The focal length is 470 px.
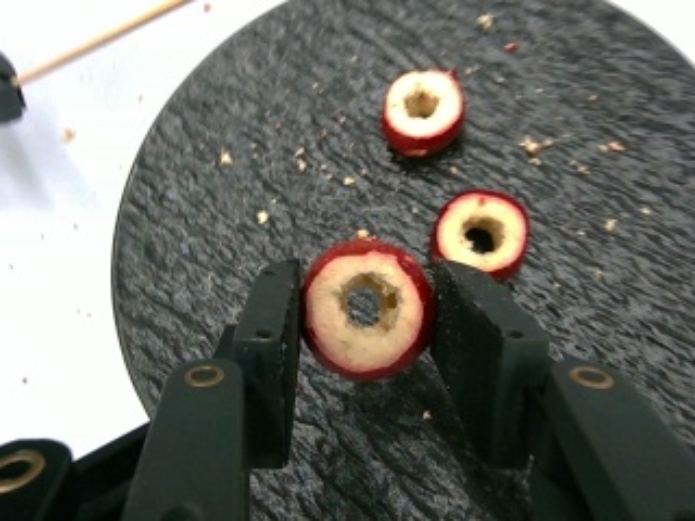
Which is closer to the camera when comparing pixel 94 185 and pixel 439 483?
pixel 439 483

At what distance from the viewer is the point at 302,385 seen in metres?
0.156

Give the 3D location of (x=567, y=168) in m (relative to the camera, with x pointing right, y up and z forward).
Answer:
(0.074, 0.031, 0.162)

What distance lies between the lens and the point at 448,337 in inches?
3.68

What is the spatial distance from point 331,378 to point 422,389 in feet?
0.098

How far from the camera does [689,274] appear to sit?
0.464ft

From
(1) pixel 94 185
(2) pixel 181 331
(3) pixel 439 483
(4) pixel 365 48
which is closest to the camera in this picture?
(3) pixel 439 483

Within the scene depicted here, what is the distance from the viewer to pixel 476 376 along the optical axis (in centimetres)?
8.1

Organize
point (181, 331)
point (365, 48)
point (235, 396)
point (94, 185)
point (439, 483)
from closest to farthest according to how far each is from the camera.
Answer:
point (235, 396)
point (439, 483)
point (181, 331)
point (365, 48)
point (94, 185)

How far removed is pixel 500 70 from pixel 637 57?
4.3 centimetres

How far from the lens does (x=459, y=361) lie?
88mm

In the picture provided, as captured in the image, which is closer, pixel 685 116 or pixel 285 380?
pixel 285 380

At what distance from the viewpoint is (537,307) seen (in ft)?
0.502

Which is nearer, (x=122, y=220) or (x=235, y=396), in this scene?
(x=235, y=396)

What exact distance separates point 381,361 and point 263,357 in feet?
0.098

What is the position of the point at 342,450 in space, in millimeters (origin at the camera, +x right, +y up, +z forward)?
(-2, -59, 146)

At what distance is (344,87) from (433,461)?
0.138 metres

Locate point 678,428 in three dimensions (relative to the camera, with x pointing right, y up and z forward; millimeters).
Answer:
(87, -45, 128)

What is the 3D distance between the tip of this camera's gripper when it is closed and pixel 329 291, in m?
0.020

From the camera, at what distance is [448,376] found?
9.4cm

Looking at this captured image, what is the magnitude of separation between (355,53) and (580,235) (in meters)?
0.108

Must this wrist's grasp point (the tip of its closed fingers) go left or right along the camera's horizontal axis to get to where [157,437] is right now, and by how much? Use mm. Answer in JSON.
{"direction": "left", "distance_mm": 26}

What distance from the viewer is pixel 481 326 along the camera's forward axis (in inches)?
3.12

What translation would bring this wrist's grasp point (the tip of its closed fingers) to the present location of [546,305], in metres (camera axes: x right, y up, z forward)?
(0.059, -0.008, 0.040)

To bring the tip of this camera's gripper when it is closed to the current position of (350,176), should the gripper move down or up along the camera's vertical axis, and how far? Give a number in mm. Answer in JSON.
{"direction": "up", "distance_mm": 38}

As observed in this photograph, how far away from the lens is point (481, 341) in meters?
0.079

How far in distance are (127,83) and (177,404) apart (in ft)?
0.690
